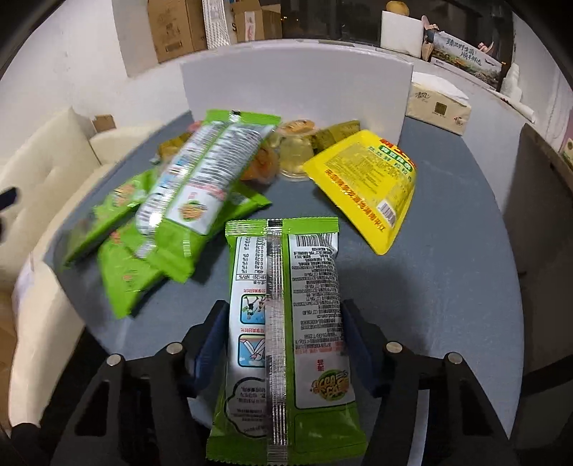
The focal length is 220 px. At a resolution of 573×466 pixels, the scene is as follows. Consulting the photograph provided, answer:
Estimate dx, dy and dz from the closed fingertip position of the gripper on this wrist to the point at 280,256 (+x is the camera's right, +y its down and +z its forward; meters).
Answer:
(-0.002, -0.031, 0.000)

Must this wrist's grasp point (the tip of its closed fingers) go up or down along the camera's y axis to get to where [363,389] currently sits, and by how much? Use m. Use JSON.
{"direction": "down", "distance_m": 0.045}

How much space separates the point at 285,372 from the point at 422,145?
33.2 centimetres

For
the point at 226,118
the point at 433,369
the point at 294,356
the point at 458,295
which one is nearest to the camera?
the point at 433,369

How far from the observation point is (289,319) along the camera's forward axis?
0.105m

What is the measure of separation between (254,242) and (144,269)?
0.082m

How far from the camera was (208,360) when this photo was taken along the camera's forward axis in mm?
77

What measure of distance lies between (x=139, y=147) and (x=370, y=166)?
36.2 cm

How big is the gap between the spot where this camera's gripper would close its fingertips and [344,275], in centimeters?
4.7

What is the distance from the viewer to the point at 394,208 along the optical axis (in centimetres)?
15.7

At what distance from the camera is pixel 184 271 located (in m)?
0.127

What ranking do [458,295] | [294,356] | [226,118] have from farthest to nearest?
1. [226,118]
2. [458,295]
3. [294,356]

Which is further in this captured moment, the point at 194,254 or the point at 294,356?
the point at 194,254

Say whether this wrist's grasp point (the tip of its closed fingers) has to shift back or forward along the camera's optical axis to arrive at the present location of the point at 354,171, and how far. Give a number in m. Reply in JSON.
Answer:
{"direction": "forward", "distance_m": 0.030}

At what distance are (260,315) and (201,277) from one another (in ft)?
0.209

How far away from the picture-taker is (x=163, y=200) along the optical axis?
0.141 meters

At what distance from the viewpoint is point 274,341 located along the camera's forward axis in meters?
0.098

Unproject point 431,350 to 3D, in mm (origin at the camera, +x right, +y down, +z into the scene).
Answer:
(97, 67, 108)

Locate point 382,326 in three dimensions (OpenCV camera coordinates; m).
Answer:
(0.063, 0.049, 0.122)

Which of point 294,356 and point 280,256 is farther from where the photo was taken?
point 280,256

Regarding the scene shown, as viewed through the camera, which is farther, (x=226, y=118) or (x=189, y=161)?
(x=226, y=118)

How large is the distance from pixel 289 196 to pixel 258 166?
1.55 inches

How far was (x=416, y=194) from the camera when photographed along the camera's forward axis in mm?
189

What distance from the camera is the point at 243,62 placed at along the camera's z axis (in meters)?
0.182

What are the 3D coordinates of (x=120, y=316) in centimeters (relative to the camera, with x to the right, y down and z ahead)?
(-11.2, 4.8, 11.7)

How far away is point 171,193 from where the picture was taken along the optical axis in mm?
142

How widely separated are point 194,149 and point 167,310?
12.6cm
